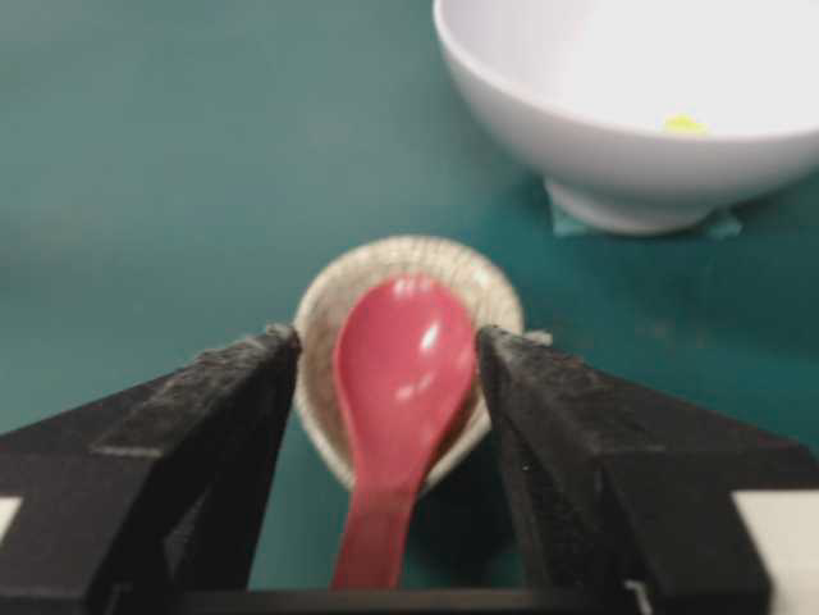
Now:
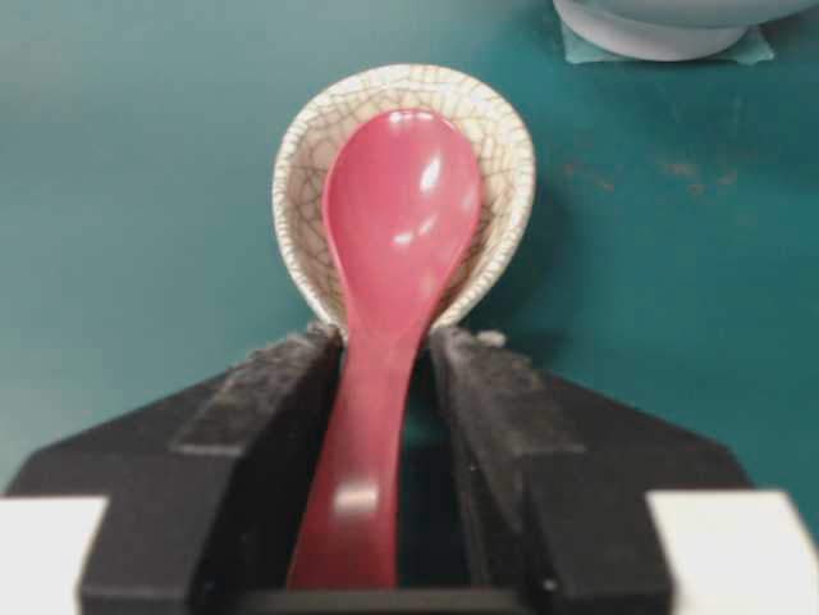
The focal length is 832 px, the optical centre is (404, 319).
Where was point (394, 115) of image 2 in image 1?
[399, 282]
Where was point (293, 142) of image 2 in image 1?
[310, 303]
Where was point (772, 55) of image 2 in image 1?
[739, 228]
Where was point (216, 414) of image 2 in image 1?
on the gripper
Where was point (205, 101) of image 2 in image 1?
[233, 266]
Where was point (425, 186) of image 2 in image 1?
[425, 346]
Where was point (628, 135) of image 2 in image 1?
[609, 299]
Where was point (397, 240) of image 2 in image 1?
[399, 393]
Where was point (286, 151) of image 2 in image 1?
[303, 311]
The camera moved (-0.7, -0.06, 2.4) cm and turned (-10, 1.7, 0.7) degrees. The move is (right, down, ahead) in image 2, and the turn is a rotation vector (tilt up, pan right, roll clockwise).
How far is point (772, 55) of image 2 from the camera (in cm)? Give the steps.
Same point in image 1: (739, 228)
Lens distortion: small
Without the rotation = (739, 228) rotated by (10, -1.7, -0.7) degrees = (720, 74)
Disparity in x = 720 - 772 = -52 px
Pixels from centre = 720 - 404 = 316 px
Depth = (focal length × move right - pixels from centre × move ahead) / disparity = (832 × (-0.7) - 316 × 2.4) / (-52) = (-582.4 - 758.4) / (-52) = -1340.8 / (-52) = 25.8 cm
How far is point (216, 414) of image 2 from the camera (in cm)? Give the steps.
Same point in image 1: it moves with the camera, so can't triangulate
Depth ≈ 10.3 cm
